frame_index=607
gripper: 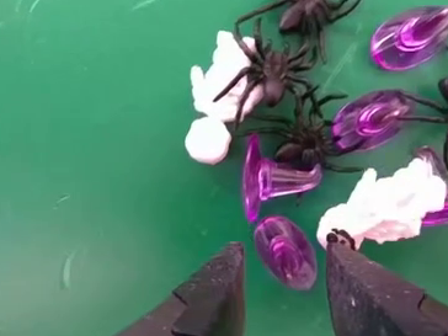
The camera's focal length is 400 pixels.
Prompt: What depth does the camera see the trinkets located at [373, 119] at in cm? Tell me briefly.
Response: It's about 11.1 centimeters away.

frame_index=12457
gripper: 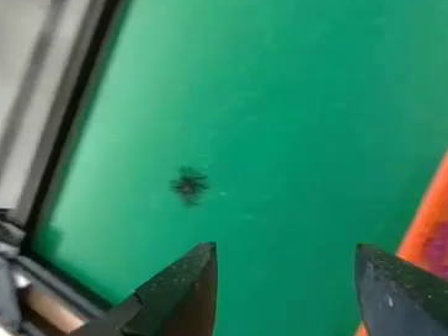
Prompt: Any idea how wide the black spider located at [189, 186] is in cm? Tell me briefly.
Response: The black spider located at [189, 186]: about 2.9 centimeters.

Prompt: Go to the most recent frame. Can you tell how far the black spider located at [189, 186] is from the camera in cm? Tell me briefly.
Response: Approximately 34.0 centimeters.

